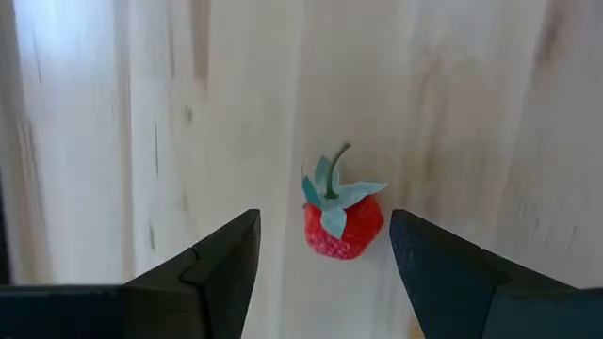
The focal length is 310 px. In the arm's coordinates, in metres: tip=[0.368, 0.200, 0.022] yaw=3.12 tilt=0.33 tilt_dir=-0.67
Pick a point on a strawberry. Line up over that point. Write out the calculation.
Strawberry: at (344, 217)
Going straight down, the gripper lands at: (338, 212)
Offset right in the picture ≈ 0.002 m
Offset up in the picture ≈ -0.001 m
Picture right, in the arm's axes = (cos(yaw), sin(yaw)) = (cos(3.12), sin(3.12)) = (-1.000, 0.022)
Picture up, in the arm's axes = (-sin(yaw), cos(yaw)) = (-0.022, -1.000)
Move = offset right · picture right + offset up · picture up = 0.002 · (-1.000, 0.022) + (-0.001) · (-0.022, -1.000) = (-0.002, 0.001) m
Target = tip + move = (0.368, 0.200) + (-0.002, 0.001) = (0.366, 0.201) m
Distance to move = √((-0.002)² + 0.001²) = 0.002 m
Lined up before the move (within 0.02 m)? 0.002 < 0.02, so yes
